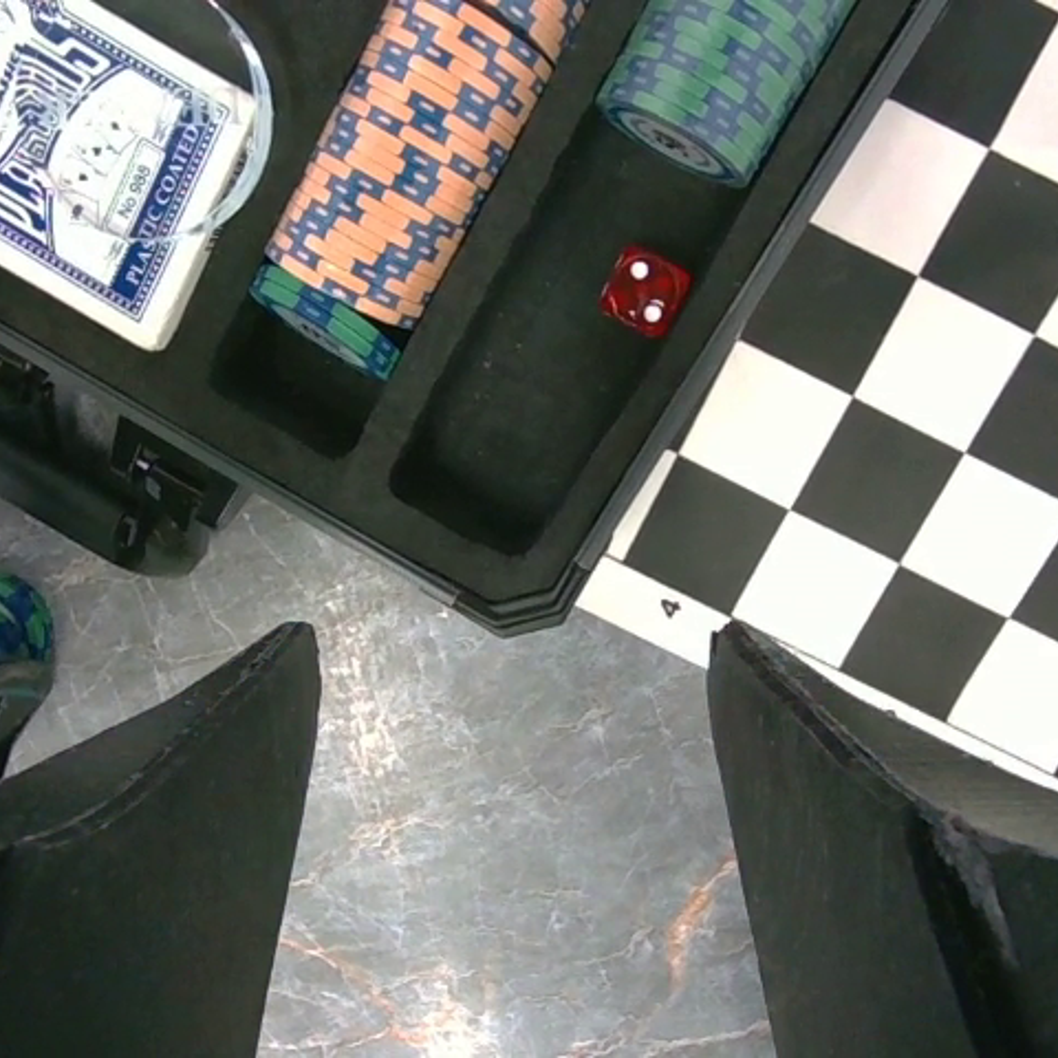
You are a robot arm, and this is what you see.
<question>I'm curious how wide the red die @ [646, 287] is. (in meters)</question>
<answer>The red die @ [646, 287]: about 0.018 m.</answer>
